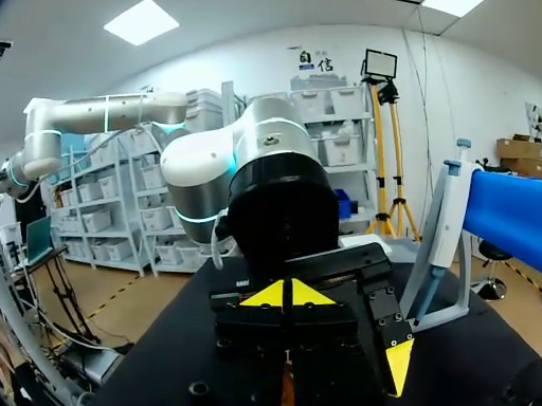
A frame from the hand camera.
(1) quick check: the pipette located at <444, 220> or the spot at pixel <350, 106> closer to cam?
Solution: the pipette located at <444, 220>
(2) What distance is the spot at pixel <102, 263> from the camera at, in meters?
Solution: about 2.401 m
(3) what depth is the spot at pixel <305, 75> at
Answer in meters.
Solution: about 2.076 m
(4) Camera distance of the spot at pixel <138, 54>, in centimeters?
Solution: about 190.4 cm
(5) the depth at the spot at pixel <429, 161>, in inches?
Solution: about 78.4 in
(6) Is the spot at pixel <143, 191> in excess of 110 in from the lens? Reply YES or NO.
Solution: NO
